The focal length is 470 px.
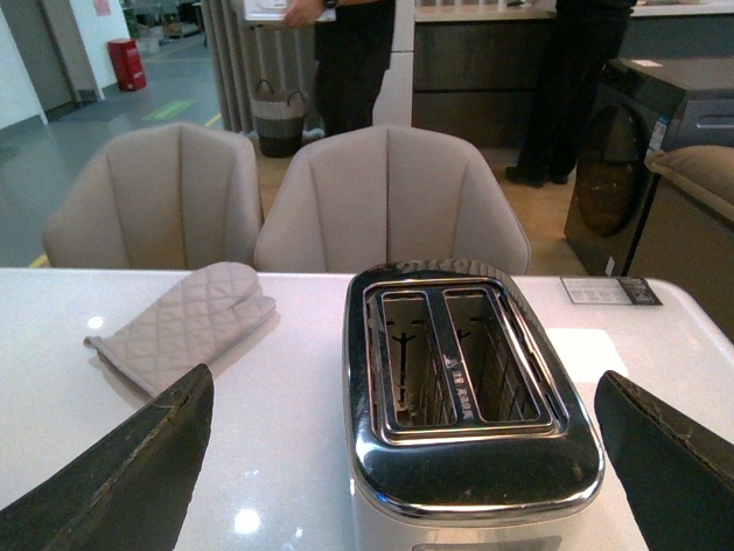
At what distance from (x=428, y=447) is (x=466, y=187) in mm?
685

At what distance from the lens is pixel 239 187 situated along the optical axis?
89.4 centimetres

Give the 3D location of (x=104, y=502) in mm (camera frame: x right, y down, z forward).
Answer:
(-37, 32, 64)

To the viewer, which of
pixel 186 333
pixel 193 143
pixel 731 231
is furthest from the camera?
pixel 731 231

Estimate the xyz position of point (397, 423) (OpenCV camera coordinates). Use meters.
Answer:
(0.019, 0.092, 0.288)

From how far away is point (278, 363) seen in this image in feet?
2.00

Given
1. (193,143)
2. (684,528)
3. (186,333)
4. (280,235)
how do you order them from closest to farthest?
1. (684,528)
2. (186,333)
3. (280,235)
4. (193,143)

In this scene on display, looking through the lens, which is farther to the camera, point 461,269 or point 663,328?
point 663,328

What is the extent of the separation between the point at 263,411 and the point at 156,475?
0.49 meters

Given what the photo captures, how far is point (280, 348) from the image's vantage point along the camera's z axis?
0.63 m

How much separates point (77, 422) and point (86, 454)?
564 millimetres

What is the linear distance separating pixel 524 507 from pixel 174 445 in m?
0.22

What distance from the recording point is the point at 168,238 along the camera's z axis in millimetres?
1011

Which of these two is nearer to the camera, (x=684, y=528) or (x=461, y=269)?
(x=684, y=528)

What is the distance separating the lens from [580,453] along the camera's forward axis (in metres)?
0.27

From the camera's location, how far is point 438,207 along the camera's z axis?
2.963 ft

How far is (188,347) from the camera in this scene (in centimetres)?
58.6

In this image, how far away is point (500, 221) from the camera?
0.84 m

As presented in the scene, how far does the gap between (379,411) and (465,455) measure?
0.196 feet

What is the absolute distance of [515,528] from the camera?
25.2 cm

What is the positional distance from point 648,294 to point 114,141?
40.73 inches

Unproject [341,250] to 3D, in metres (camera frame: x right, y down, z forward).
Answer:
(-0.050, -0.049, 0.917)

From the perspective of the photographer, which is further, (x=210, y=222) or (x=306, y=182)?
(x=210, y=222)
